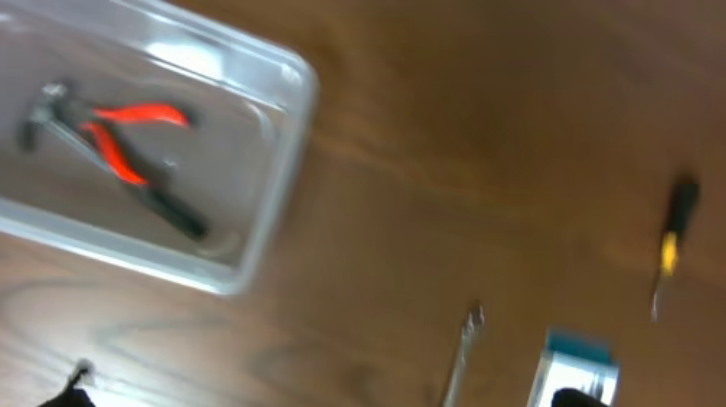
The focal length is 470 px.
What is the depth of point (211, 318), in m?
0.43
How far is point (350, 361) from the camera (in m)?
0.45
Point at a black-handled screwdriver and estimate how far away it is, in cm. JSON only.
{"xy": [686, 193], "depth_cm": 48.6}
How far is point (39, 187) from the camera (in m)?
0.41
